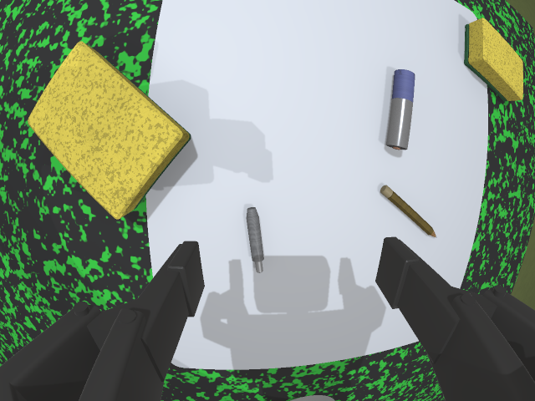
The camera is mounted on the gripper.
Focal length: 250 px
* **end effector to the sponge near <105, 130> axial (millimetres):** 56
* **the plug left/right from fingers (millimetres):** 18 to the left
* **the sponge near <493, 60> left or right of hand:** right
